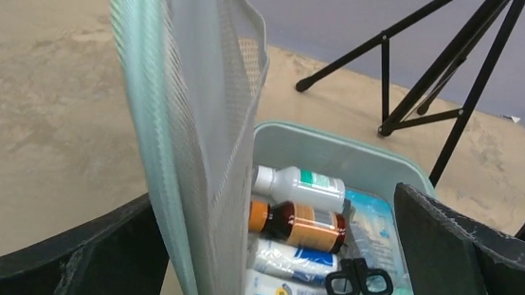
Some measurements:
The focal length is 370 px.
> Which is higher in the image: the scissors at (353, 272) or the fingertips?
the fingertips
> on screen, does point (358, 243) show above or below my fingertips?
below
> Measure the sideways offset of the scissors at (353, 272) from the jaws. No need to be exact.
right by 5 centimetres
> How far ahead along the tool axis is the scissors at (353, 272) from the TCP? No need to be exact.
5 centimetres
